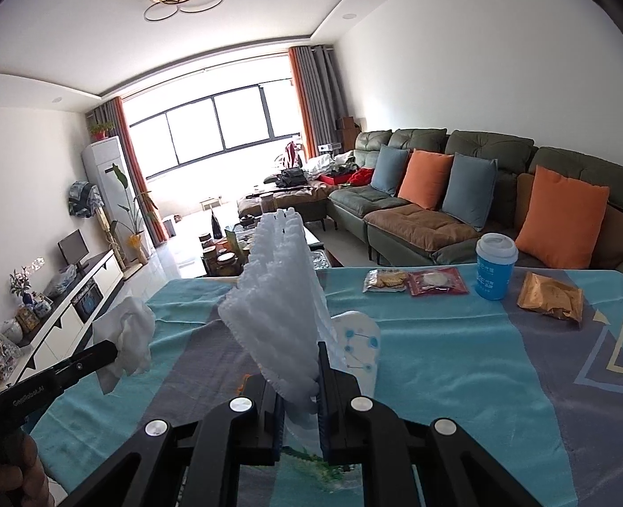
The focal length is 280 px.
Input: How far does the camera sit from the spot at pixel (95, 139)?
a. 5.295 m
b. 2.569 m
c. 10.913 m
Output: b
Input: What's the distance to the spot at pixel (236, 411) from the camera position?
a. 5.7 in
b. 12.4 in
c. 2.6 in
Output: c
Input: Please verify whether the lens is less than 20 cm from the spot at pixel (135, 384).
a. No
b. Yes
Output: a
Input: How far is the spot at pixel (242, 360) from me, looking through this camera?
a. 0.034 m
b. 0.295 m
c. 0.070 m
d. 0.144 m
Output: b
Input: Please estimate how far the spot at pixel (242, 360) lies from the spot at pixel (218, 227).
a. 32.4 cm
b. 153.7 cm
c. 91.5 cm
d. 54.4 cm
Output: b
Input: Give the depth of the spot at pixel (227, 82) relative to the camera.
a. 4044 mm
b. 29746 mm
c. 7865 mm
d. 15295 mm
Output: a
